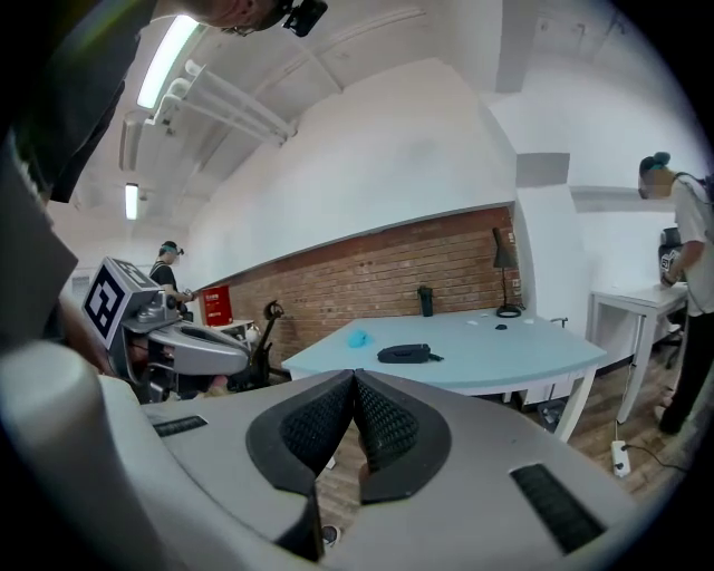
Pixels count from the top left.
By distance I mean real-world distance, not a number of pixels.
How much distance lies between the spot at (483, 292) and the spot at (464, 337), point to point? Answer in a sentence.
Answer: A string stretched from the spot at (483, 292) to the spot at (464, 337) would measure 53.1 centimeters.
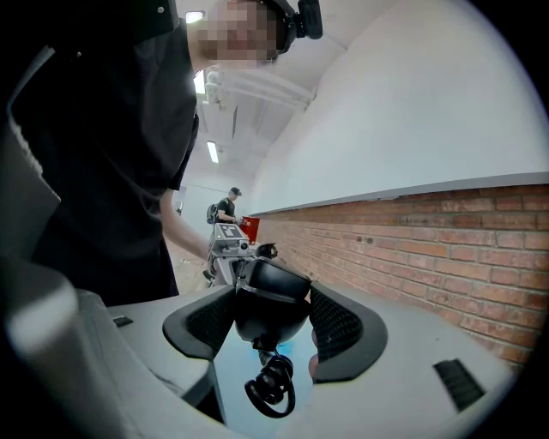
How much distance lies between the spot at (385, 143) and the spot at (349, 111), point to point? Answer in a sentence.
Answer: A string stretched from the spot at (385, 143) to the spot at (349, 111) would measure 44.9 centimeters.
